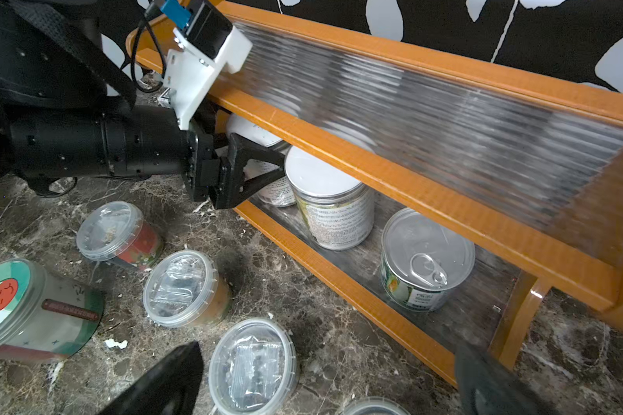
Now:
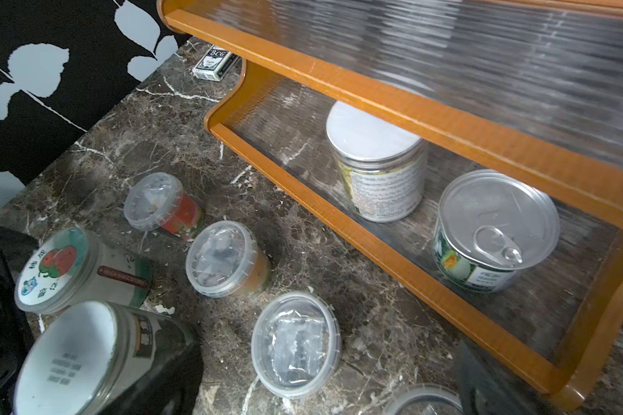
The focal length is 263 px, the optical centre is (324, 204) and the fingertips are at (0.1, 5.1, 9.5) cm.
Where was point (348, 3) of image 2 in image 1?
[308, 62]
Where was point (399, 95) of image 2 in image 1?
[344, 146]
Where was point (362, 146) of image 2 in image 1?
[315, 184]
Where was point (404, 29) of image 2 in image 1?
[355, 88]
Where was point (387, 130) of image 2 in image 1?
[338, 170]
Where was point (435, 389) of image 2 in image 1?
[379, 401]
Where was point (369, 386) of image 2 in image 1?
[324, 407]
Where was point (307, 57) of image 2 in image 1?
[268, 106]
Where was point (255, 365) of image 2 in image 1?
[212, 394]
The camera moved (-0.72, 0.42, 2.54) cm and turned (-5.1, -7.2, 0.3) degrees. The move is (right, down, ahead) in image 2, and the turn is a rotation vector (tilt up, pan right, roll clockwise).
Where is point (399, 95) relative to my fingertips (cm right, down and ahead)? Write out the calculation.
In image 1: (344, 146)
Lens distortion: small, but non-square pixels can throw off triangulation
Depth ~ 15.4 cm
Right of the camera ~ 4.4 cm
Down from the camera ~ -5.9 cm
From the fingertips = (right, down, depth) - fingertips = (4.4, -5.9, 15.4) - (0.1, 5.1, 9.5) = (4.3, -11.0, 5.9) cm
Between the fingers? no
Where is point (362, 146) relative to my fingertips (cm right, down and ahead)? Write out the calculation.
In image 1: (315, 184)
Lens distortion: small, but non-square pixels can throw off triangulation
Depth ~ 19.8 cm
Right of the camera ~ 2.9 cm
Down from the camera ~ -4.1 cm
From the fingertips = (right, down, depth) - fingertips = (2.9, -4.1, 19.8) - (0.1, 5.1, 9.5) = (2.8, -9.2, 10.3) cm
Between the fingers? no
